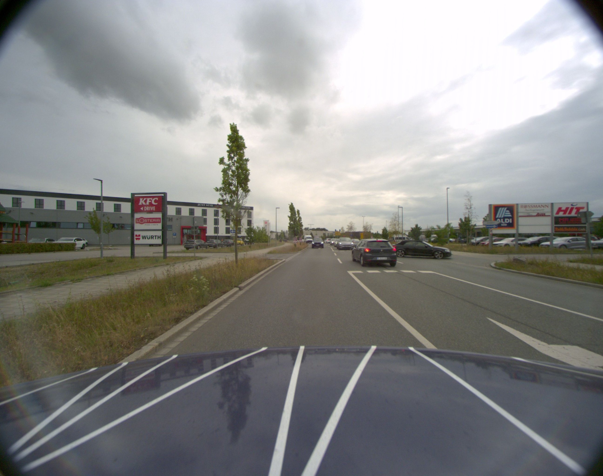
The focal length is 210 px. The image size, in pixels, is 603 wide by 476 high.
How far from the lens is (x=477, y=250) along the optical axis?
2124cm

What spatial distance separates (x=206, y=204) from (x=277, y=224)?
161ft

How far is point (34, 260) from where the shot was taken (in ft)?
54.2

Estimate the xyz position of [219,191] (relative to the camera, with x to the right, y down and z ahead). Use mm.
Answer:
(-4059, -2357, 10270)

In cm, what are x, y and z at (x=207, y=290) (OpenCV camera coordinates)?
(-260, 138, 581)

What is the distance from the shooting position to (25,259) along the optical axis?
57.3 ft

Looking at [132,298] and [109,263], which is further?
[109,263]

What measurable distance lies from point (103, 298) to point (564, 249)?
30.4 meters

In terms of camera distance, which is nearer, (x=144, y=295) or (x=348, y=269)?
(x=144, y=295)

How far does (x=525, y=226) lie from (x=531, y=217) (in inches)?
38.2

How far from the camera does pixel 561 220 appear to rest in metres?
19.3

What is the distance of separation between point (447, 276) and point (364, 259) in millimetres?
3481

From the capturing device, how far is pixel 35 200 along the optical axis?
190 feet

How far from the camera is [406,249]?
1688 centimetres

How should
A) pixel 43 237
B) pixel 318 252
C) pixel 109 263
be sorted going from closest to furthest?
pixel 109 263 < pixel 318 252 < pixel 43 237

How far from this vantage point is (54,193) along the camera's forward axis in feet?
195

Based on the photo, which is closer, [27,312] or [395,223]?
[27,312]

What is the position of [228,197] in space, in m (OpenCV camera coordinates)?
(-3.52, -2.01, 10.00)

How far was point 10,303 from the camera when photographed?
5.27 m

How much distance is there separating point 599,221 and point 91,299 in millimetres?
92259

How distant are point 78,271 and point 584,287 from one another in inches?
868

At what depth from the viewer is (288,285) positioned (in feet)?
25.1

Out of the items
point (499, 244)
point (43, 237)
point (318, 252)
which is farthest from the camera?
point (43, 237)
